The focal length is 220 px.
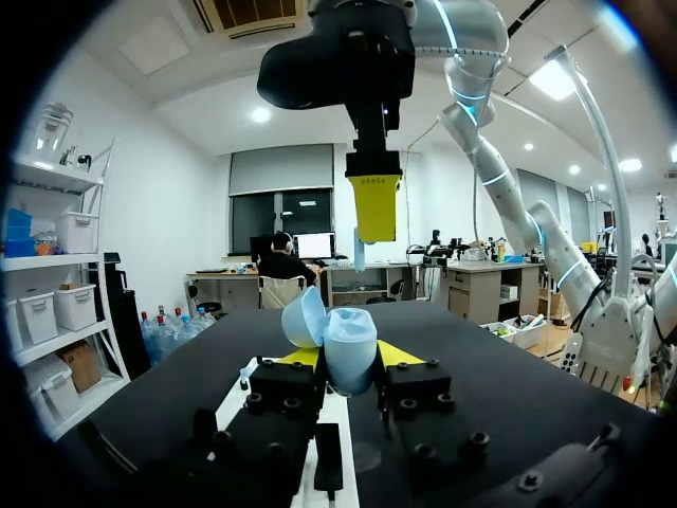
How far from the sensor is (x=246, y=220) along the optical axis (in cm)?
300.4

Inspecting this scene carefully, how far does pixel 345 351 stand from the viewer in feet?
0.32

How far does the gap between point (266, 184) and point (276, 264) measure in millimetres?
1637

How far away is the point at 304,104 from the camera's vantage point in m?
0.13

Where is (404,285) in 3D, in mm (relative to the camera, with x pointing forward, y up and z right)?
(2659, -328, 681)

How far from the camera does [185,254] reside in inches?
85.78

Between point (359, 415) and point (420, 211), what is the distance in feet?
10.15

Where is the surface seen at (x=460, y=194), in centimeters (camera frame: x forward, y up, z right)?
(294.2, 96.1, 167.1)

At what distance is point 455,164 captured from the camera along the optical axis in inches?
115.44

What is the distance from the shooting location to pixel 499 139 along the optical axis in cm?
221.6

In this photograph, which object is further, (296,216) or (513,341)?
(296,216)

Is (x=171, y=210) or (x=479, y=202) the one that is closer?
(x=171, y=210)

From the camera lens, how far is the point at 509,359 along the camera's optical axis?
273 mm

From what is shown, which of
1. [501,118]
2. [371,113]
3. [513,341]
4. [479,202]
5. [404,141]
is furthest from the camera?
[479,202]

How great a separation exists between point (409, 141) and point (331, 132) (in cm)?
111.2

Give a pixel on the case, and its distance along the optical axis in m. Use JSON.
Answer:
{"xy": [345, 336], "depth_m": 0.100}

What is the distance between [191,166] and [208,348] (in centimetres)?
289.1

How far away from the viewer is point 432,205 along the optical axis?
2985 millimetres
